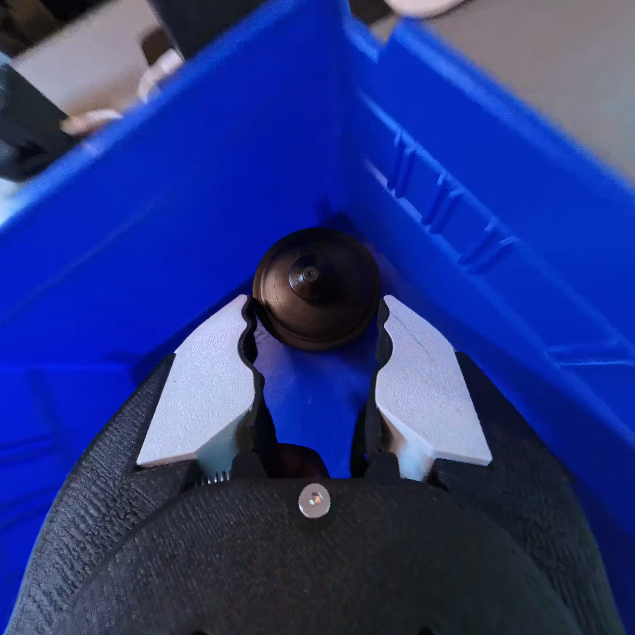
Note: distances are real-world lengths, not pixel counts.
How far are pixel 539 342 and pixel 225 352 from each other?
11.4 cm

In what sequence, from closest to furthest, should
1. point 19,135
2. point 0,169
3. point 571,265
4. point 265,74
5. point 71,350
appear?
point 571,265 < point 265,74 < point 71,350 < point 19,135 < point 0,169

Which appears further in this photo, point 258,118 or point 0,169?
point 0,169

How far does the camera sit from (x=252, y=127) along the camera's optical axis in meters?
0.11

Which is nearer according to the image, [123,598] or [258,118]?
[123,598]

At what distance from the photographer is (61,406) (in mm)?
133

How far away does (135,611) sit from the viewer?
38mm

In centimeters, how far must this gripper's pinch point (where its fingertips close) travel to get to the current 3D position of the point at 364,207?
6.0

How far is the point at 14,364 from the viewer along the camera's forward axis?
0.13 metres

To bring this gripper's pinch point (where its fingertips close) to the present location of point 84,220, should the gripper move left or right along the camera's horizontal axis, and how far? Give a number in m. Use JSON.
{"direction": "left", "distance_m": 0.085}

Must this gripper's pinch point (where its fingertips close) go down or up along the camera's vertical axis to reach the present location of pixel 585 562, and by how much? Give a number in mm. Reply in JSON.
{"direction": "down", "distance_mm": 51}

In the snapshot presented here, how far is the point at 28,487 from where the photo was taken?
4.14 inches

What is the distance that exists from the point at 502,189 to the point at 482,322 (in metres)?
0.06

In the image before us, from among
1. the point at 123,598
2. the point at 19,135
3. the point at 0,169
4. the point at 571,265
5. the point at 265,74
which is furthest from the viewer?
the point at 0,169

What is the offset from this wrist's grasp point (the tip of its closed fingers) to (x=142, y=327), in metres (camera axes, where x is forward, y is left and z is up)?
(0.018, 0.105, -0.016)

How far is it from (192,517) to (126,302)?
12.9cm

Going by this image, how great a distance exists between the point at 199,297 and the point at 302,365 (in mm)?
78

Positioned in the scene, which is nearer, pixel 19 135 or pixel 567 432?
pixel 567 432

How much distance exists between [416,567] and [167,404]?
0.07 m

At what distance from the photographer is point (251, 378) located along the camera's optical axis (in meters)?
0.08

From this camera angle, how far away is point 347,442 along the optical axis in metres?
0.15

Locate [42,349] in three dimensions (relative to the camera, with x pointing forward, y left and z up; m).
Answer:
(0.131, 0.135, -0.016)

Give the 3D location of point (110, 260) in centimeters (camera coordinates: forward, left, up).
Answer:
(11.6, 9.0, 2.5)

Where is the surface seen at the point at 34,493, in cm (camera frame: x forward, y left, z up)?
(10.6, 11.2, -7.0)

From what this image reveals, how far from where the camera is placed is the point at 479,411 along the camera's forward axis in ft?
0.23

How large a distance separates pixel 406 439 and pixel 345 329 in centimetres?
6.7

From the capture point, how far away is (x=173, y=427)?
0.07 m
